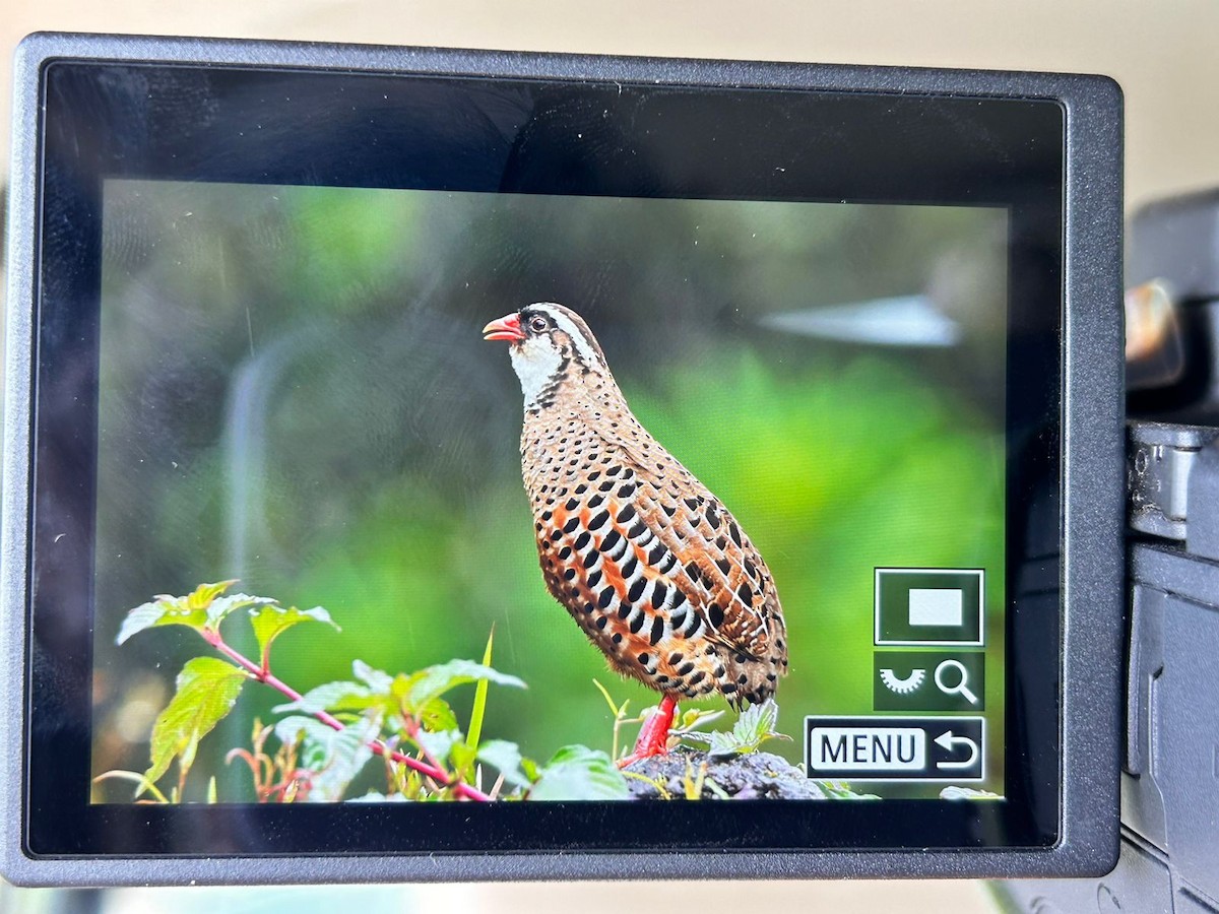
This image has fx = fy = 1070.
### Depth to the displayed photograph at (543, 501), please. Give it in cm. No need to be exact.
8 centimeters

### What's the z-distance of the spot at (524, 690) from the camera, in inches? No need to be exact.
3 inches

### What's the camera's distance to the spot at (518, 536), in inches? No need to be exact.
3 inches

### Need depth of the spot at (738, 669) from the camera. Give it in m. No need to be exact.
0.08 meters

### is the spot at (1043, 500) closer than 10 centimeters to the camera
yep

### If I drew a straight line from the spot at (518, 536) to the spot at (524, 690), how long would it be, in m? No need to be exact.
0.01 meters

